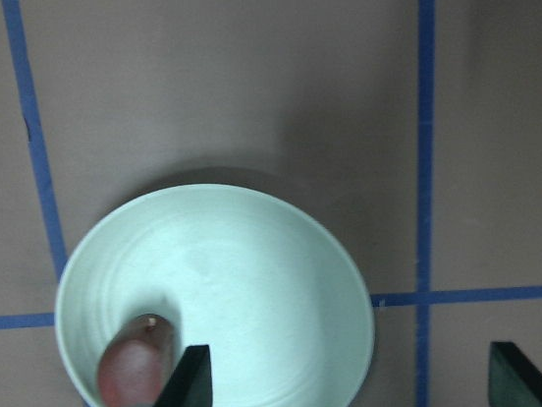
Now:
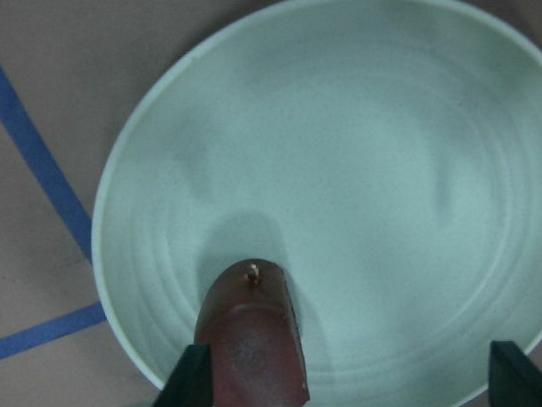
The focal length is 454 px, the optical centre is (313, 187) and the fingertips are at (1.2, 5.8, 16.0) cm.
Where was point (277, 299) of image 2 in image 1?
[157, 344]
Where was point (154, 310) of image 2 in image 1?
[86, 328]
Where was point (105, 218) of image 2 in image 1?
[74, 265]
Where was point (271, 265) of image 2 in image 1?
[165, 322]
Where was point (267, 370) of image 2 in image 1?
[138, 385]
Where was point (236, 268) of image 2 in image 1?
[143, 317]
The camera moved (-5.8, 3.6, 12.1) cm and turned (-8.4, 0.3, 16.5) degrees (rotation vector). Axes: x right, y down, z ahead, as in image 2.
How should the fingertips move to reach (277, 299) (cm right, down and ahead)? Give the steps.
Same point in image 1: (157, 344)
Lens distortion: small
With the camera's turn undone = (157, 344) rotated by (8.4, -0.3, -16.5) degrees = (201, 310)
Shift in x = 201 - 277 = -76 px
Pixels from centre = 201 - 313 = -112 px
Depth = (focal length · move right - pixels from centre · move ahead) / shift = (454 · (-5.8) - (-112) · 12.1) / (-76) = (-2633.2 - (-1355.2)) / (-76) = -1278 / (-76) = 16.8 cm
Right of the camera = (x - centre x) · depth / focal length = (277 - 313) · 16.8 / 454 = -1.3 cm
Down from the camera = (y - centre y) · depth / focal length = (299 - 187) · 16.8 / 454 = 4.1 cm
From the fingertips = (right, down, depth) - fingertips = (-1.3, 4.1, 16.8) - (1.2, 5.8, 16.0) = (-2.5, -1.7, 0.8) cm
Between the fingers? maybe
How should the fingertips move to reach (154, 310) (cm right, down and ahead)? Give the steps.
Same point in image 1: (86, 328)
Lens distortion: small
With the camera's turn undone = (86, 328) rotated by (8.4, -0.3, -16.5) degrees = (131, 315)
Shift in x = 131 - 154 = -23 px
Pixels from centre = 131 - 313 = -182 px
Depth = (focal length · move right - pixels from centre · move ahead) / shift = (454 · (-5.8) - (-182) · 12.1) / (-23) = (-2633.2 - (-2202.2)) / (-23) = -431 / (-23) = 18.7 cm
Right of the camera = (x - centre x) · depth / focal length = (154 - 313) · 18.7 / 454 = -6.5 cm
Down from the camera = (y - centre y) · depth / focal length = (310 - 187) · 18.7 / 454 = 5.1 cm
From the fingertips = (right, down, depth) - fingertips = (-6.5, 5.1, 18.7) - (1.2, 5.8, 16.0) = (-7.7, -0.7, 2.7) cm
Between the fingers? no
